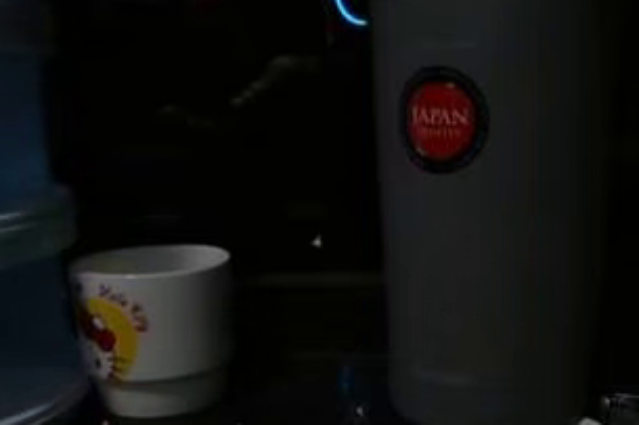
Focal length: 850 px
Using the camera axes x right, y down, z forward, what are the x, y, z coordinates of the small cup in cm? (-13.7, 0.2, 43.8)
